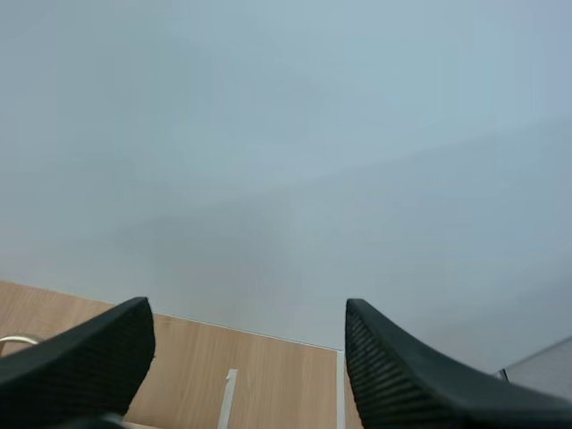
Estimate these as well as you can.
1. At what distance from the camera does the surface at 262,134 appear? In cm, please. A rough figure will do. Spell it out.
twenty-seven centimetres
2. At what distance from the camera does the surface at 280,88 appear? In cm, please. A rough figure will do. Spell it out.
twenty-four centimetres
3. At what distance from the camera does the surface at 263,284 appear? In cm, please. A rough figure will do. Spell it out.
forty-four centimetres
